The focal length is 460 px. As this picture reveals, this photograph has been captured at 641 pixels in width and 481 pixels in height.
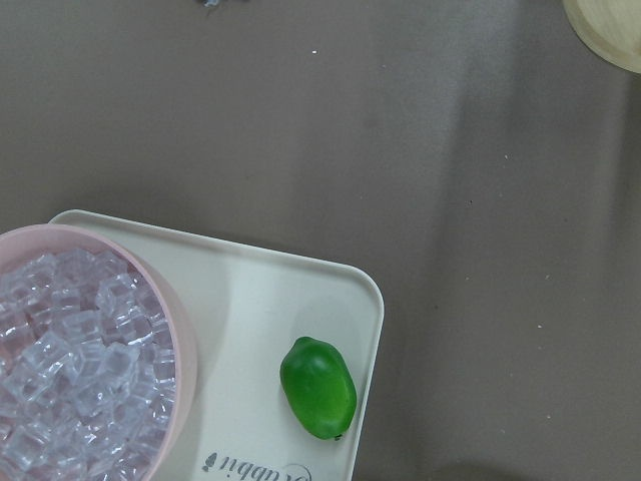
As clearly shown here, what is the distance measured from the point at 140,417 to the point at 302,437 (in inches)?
4.76

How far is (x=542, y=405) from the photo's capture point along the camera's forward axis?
1.097ft

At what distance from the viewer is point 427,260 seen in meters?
0.360

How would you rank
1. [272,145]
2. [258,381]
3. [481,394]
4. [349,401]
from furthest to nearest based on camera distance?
[272,145]
[258,381]
[481,394]
[349,401]

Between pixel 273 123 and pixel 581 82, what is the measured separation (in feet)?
0.803

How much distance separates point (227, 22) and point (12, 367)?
33.2cm

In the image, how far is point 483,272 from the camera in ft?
1.154

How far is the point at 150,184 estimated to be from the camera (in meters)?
0.410

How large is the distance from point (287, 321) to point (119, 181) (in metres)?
0.199

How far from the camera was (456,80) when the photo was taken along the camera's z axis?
1.221 feet

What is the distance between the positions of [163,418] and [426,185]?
10.09 inches

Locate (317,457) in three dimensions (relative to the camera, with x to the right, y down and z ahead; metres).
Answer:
(-0.003, 0.167, 0.354)

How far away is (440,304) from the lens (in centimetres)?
35.5

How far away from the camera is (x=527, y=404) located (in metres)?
0.336

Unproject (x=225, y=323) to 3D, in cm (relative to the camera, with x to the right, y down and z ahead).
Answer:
(-7.9, 6.9, 38.0)

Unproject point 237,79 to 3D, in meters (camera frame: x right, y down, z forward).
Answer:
(-0.074, -0.140, 0.406)

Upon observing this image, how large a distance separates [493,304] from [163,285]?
23.9cm

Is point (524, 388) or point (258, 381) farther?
point (258, 381)

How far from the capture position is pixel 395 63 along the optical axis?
1.255 ft

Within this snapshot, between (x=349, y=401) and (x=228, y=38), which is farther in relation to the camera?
(x=228, y=38)

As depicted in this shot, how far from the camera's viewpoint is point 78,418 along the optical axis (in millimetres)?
322

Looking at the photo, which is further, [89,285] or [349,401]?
[89,285]

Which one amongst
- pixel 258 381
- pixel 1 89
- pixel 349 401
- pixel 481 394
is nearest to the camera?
pixel 349 401
